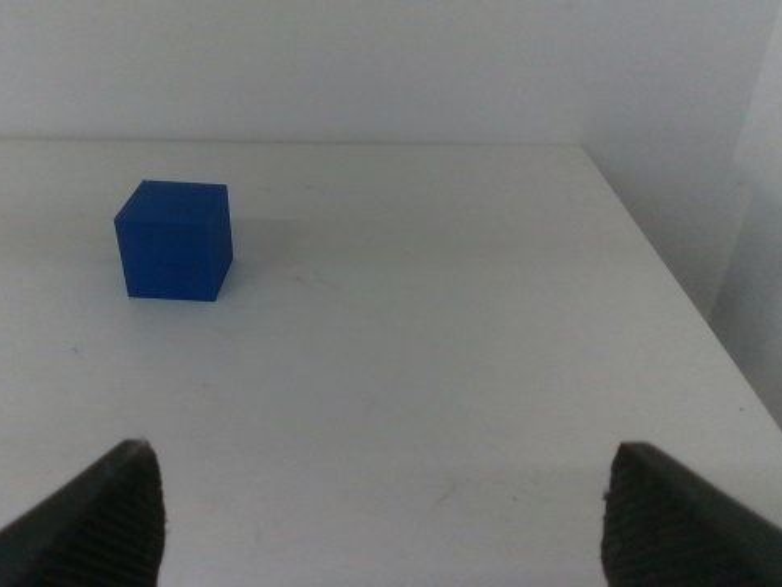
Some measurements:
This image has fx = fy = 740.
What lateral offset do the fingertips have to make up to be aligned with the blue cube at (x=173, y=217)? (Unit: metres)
0.104 m to the left

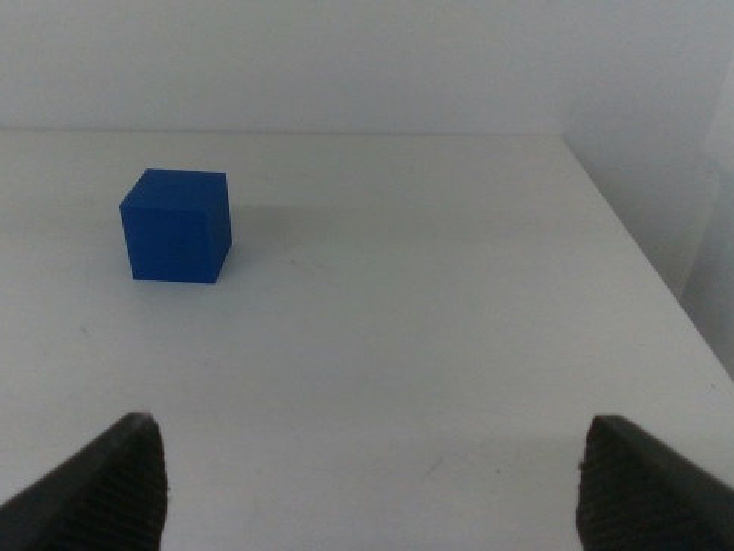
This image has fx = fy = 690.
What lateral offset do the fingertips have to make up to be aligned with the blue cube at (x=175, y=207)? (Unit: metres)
0.103 m to the left

